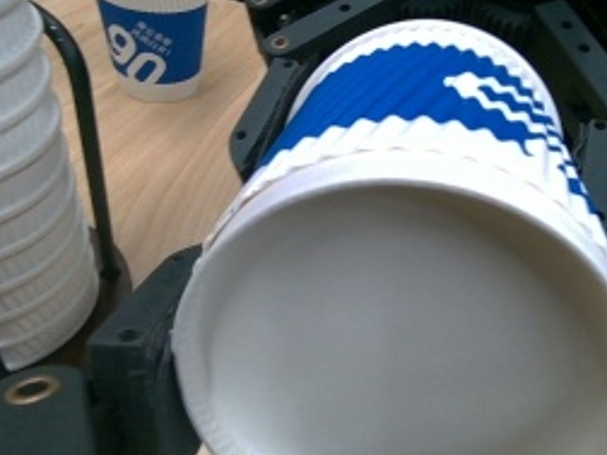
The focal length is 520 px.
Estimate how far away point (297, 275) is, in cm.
6.6
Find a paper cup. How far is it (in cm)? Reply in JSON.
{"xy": [408, 340], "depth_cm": 6.9}
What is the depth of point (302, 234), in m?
0.064
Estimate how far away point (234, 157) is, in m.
0.132
